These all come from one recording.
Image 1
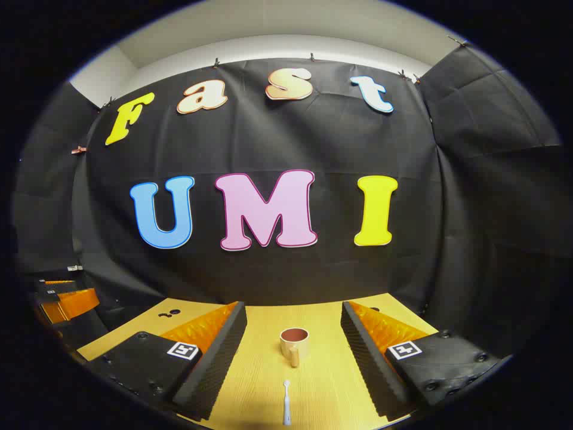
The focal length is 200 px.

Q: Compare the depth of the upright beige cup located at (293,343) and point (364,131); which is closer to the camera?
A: the upright beige cup located at (293,343)
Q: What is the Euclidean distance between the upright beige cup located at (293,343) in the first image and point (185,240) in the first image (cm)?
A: 55.6 cm
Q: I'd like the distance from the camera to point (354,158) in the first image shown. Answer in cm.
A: 67.2 cm
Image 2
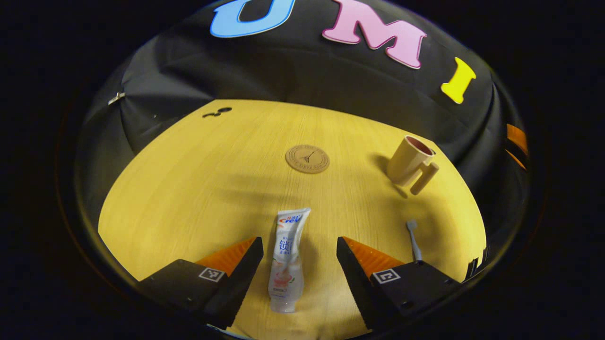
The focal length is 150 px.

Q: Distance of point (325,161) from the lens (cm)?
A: 30.7 cm
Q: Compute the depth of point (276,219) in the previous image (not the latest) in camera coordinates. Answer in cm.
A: 67.4 cm
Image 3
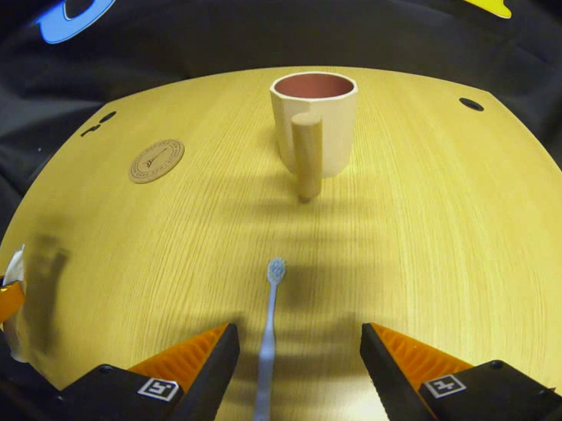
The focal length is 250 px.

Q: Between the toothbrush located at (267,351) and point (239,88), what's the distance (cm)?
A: 47.7 cm
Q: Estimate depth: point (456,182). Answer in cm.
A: 22.1 cm
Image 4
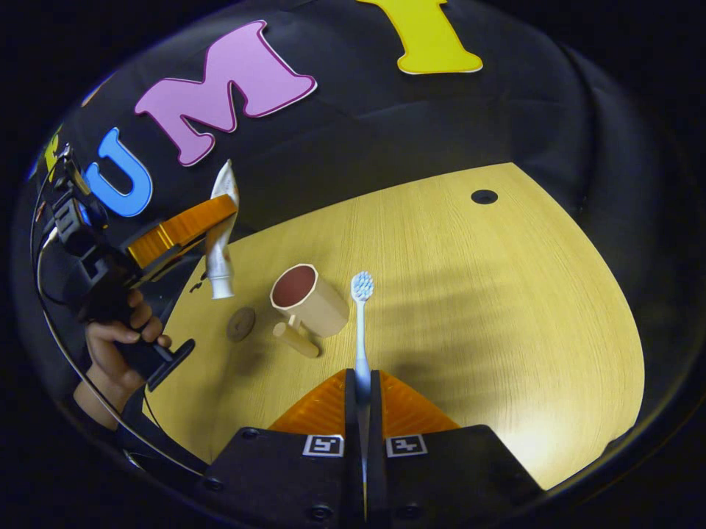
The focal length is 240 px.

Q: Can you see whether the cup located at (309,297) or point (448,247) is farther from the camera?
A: point (448,247)
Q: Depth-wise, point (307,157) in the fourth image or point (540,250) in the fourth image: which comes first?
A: point (540,250) in the fourth image
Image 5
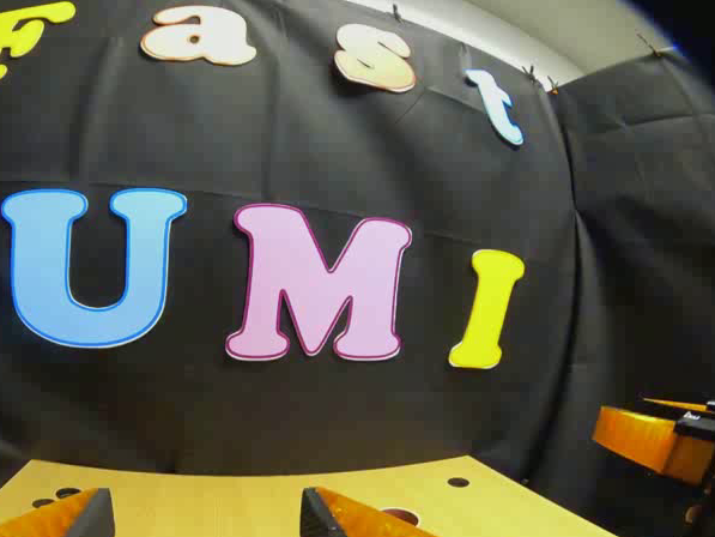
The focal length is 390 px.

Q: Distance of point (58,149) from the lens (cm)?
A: 51.9 cm
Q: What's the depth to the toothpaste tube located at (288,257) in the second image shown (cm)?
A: 15.1 cm
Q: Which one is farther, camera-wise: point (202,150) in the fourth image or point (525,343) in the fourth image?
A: point (202,150) in the fourth image
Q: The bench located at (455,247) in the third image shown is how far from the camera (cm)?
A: 17.6 cm
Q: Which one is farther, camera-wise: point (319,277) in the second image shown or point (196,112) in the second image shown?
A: point (196,112) in the second image shown
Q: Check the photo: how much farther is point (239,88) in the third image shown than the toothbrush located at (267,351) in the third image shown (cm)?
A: 27.4 cm
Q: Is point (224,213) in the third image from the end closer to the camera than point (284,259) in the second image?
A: nope
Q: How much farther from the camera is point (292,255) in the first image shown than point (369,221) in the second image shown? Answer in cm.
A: 47.9 cm
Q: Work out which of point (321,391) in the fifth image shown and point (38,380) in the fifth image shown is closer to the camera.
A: point (38,380) in the fifth image shown
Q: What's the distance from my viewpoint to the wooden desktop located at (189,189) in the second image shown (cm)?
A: 20.5 cm
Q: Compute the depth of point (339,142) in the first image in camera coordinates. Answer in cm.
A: 66.3 cm
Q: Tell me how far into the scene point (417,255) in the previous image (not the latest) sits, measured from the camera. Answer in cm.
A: 37.6 cm
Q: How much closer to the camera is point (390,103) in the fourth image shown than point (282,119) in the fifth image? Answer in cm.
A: 37.1 cm
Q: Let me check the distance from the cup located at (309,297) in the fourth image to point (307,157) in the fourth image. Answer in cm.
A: 35.8 cm
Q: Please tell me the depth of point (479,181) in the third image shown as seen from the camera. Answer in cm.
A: 21.7 cm
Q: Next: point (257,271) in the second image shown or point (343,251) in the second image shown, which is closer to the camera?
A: point (343,251) in the second image shown
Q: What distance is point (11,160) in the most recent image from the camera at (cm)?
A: 47.4 cm
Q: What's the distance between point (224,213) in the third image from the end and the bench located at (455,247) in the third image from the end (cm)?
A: 21.8 cm
